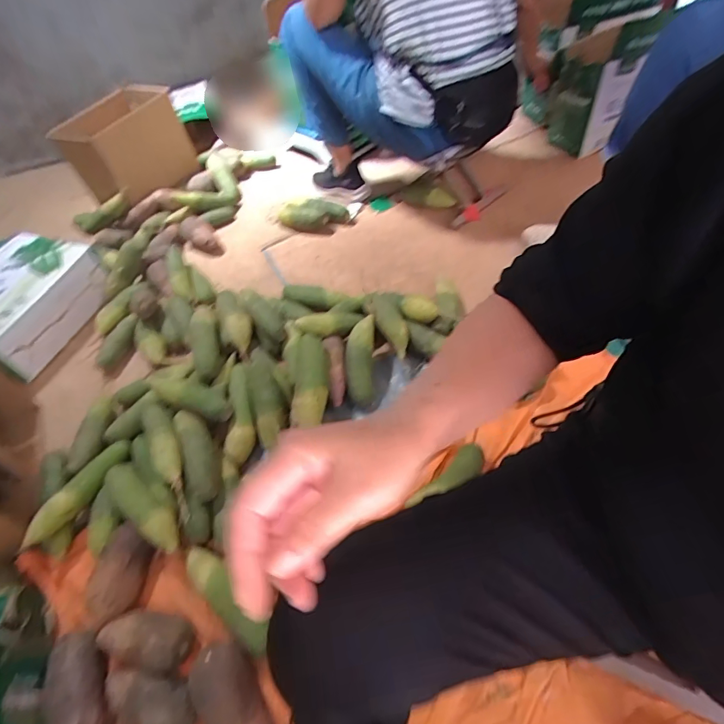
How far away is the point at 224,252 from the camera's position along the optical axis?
1322 millimetres

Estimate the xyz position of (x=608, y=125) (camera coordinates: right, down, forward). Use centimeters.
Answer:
(73.8, -70.9, 130.2)

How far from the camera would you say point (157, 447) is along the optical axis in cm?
82.6

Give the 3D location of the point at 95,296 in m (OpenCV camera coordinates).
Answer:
(-0.733, -0.180, 1.198)

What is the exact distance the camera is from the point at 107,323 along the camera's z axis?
3.718 ft

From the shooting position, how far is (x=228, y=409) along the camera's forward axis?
0.839 m

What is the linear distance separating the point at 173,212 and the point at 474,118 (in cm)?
96.5

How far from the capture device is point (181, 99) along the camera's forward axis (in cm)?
178.8

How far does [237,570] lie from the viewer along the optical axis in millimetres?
208

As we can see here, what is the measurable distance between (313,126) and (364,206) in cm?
34.7

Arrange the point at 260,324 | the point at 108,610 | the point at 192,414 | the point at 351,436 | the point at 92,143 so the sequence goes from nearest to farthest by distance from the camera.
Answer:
the point at 351,436
the point at 108,610
the point at 192,414
the point at 260,324
the point at 92,143

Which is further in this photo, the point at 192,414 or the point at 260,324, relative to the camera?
the point at 260,324

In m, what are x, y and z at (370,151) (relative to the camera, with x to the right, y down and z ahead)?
(0.029, -0.736, 1.520)

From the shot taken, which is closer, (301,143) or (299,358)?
(299,358)

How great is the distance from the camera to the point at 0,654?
604mm

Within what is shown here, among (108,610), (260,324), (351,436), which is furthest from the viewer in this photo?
(260,324)

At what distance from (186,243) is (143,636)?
1.056 m

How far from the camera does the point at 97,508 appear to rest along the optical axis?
784 millimetres

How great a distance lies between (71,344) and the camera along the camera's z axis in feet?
3.707

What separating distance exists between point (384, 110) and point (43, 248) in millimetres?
969

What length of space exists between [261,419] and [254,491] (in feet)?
2.080

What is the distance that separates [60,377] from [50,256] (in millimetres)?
330

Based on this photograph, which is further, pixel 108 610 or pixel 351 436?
pixel 108 610
